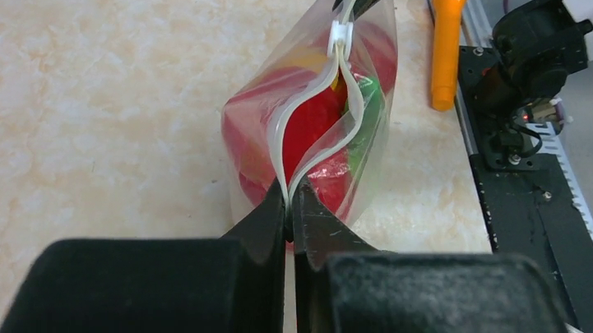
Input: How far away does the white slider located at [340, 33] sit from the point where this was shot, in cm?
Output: 17.0
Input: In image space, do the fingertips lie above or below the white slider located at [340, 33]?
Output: below
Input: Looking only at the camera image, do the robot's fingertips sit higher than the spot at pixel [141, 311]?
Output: yes
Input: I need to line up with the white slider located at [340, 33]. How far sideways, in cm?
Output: 2.3 to the right
